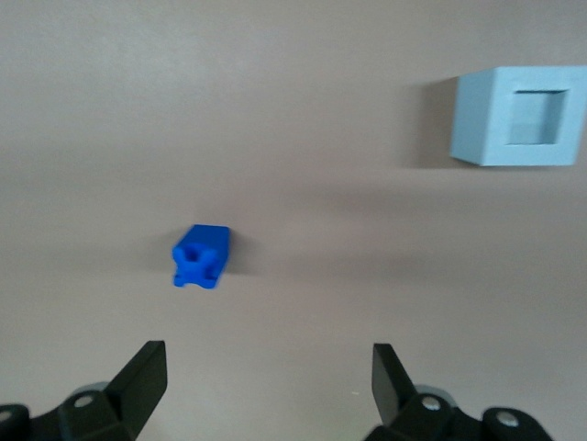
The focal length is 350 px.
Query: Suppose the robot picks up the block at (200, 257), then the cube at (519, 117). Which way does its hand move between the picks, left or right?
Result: Right
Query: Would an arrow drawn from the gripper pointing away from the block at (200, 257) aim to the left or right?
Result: Right
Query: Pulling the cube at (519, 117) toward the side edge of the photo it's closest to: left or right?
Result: Right
